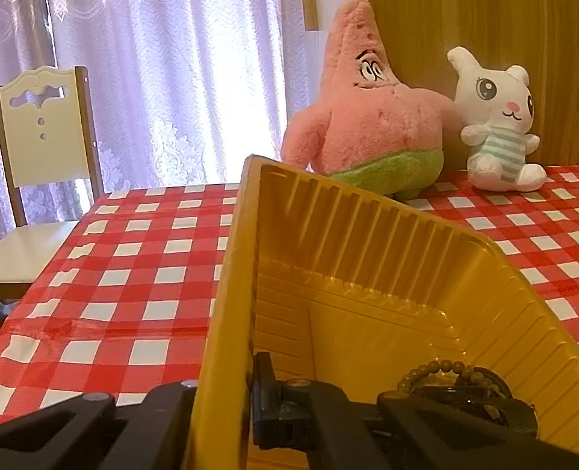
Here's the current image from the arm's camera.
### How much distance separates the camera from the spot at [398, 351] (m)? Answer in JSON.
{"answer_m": 0.279}

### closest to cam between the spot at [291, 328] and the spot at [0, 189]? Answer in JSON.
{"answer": "spot at [291, 328]"}

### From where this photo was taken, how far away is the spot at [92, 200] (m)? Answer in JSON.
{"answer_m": 1.436}

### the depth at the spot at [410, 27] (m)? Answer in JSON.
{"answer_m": 0.534}

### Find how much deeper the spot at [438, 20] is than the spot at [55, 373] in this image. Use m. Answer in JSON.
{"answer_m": 0.246}

